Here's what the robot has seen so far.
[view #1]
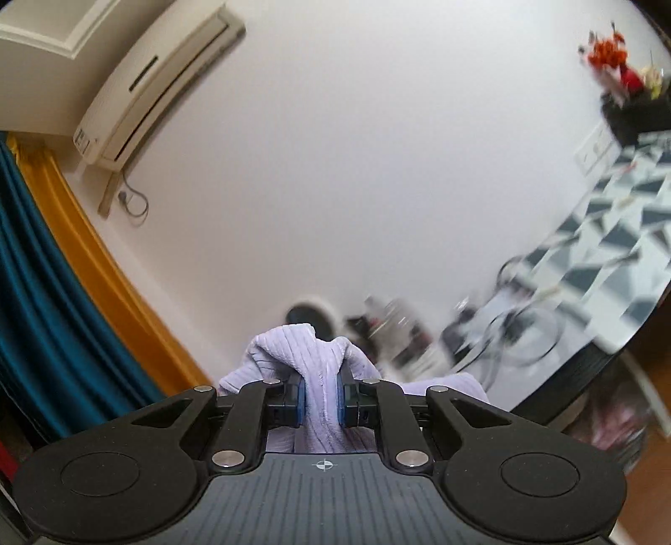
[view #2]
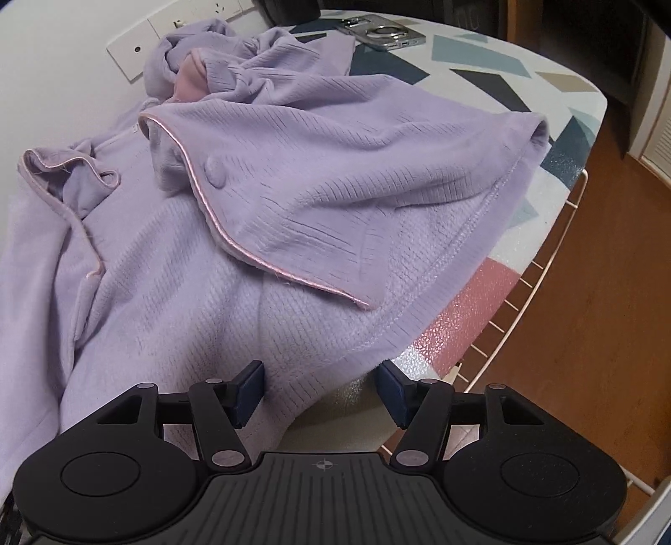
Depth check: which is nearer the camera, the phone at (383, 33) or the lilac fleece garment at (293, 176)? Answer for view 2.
lilac fleece garment
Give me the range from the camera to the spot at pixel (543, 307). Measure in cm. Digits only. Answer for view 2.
80.1
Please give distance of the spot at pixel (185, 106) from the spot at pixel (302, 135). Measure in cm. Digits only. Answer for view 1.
50.2
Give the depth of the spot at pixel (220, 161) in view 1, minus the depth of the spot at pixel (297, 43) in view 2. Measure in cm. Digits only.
79.2
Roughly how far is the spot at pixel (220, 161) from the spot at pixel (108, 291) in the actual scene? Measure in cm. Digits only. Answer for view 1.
59.9
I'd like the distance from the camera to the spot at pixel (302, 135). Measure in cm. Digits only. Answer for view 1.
97.1
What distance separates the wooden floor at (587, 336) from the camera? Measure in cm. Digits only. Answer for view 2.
71.7
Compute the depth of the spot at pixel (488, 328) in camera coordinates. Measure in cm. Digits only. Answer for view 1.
91.9
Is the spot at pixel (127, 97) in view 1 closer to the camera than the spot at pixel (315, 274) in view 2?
no
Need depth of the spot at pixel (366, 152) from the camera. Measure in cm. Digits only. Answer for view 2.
19.9
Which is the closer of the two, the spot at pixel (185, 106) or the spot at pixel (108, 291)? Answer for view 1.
spot at pixel (108, 291)
